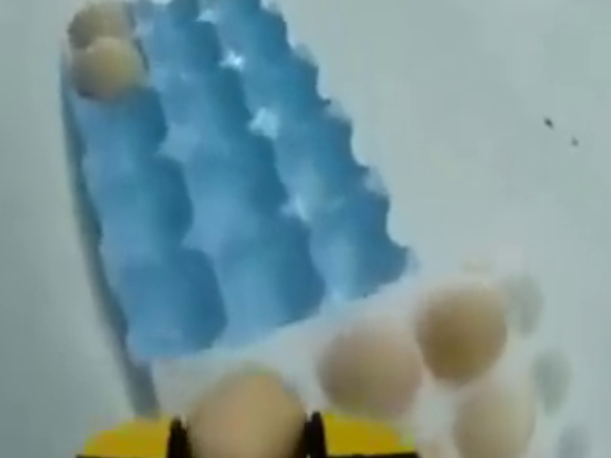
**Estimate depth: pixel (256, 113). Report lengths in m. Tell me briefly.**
0.213 m, roughly.

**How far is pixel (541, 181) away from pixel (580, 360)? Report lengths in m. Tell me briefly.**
~0.139 m

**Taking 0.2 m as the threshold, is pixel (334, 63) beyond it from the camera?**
Yes.

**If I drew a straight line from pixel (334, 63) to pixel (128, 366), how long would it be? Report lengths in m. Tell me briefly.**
roughly 0.245 m

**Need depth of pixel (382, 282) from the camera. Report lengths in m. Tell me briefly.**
Somewhere near 0.196 m.

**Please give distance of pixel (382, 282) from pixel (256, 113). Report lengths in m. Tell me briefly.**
I get 0.109 m.

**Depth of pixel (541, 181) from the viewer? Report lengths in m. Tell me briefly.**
Close to 0.290 m.

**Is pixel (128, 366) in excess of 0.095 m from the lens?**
Yes.

